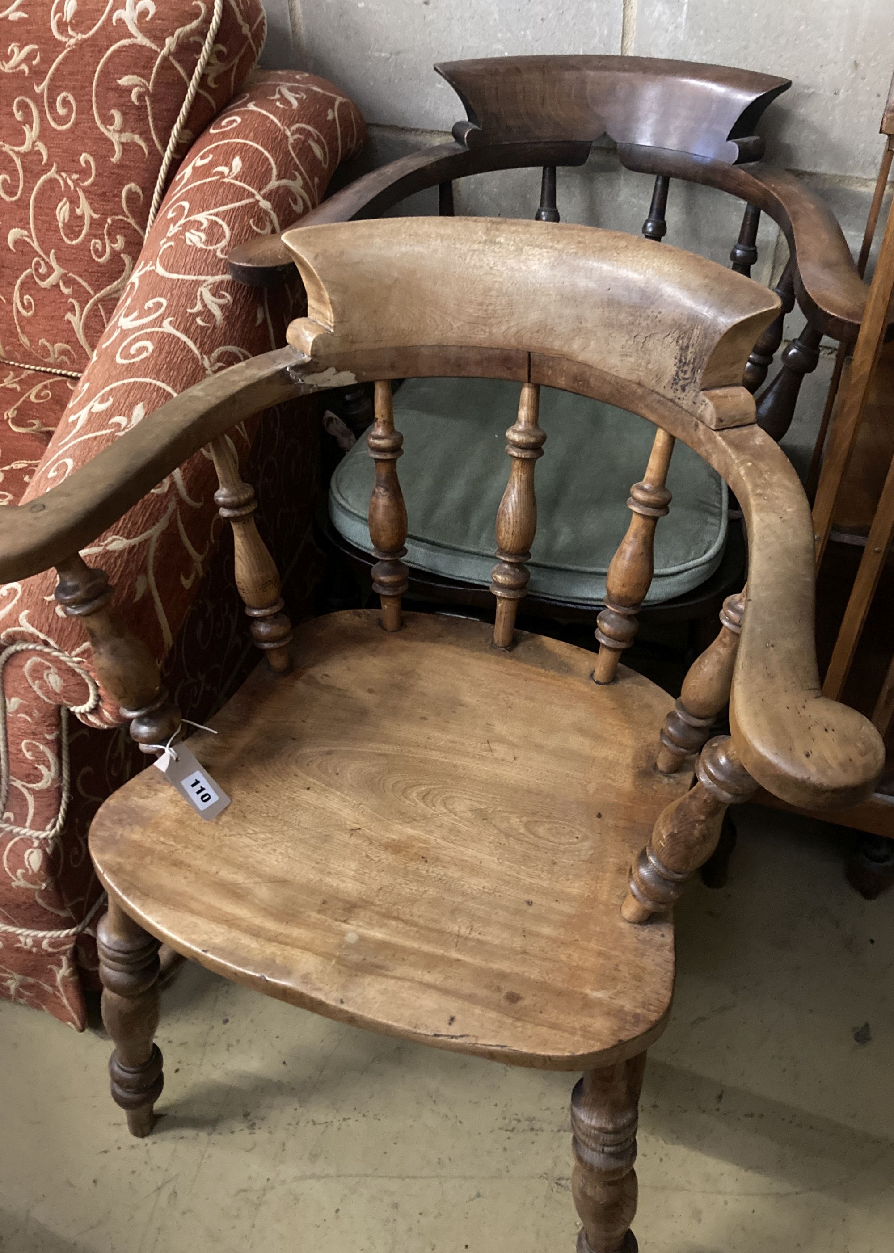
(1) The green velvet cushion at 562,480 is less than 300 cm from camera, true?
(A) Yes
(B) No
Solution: (A) Yes
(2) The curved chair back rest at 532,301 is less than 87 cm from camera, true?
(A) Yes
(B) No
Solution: (B) No
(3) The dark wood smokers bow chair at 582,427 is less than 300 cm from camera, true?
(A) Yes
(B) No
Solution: (A) Yes
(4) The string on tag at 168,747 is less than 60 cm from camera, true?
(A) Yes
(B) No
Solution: (B) No
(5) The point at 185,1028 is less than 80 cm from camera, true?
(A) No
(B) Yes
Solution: (A) No
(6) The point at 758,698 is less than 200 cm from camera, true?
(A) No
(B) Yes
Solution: (B) Yes
